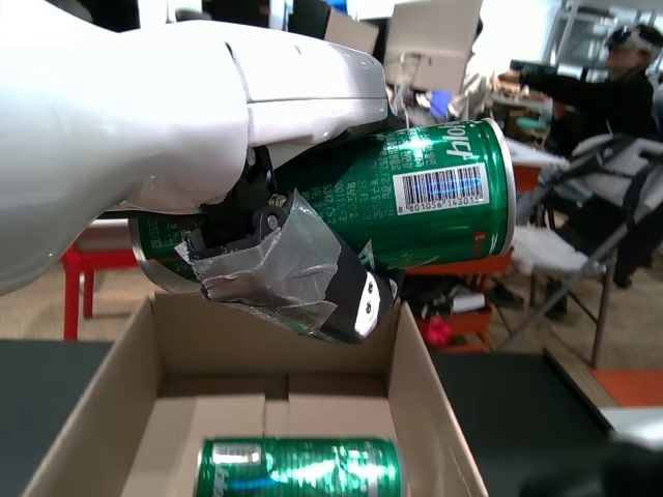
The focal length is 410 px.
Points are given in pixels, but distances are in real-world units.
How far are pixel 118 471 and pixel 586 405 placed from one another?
422 mm

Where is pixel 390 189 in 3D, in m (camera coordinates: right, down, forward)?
(0.020, -0.023, 0.165)

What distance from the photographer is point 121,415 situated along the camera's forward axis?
293 mm

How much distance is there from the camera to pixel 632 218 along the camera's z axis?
1.471m

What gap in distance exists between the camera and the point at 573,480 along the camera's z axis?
331 millimetres

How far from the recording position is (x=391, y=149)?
0.169 meters

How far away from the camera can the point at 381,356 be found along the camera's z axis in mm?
403

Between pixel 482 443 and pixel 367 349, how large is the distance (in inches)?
5.04

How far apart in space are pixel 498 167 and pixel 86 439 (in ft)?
0.899

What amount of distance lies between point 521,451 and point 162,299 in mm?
334

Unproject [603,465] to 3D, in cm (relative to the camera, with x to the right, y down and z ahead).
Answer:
(22.3, 18.5, 34.8)

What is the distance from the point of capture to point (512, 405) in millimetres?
403

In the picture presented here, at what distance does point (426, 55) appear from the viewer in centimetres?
159.5

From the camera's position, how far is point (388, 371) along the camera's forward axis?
39.6 cm

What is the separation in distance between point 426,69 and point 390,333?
1469 mm

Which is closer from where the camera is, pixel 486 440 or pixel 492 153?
pixel 492 153

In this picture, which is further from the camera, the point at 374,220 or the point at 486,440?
the point at 486,440

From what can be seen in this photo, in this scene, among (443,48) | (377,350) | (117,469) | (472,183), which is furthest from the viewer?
(443,48)

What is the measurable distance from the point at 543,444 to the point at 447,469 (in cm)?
16.0

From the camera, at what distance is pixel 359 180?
16.6 centimetres

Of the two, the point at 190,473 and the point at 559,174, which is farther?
the point at 559,174

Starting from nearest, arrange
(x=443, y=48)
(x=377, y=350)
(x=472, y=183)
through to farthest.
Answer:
(x=472, y=183) < (x=377, y=350) < (x=443, y=48)

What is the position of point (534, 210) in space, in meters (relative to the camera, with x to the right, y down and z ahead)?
(0.874, -0.170, 1.859)
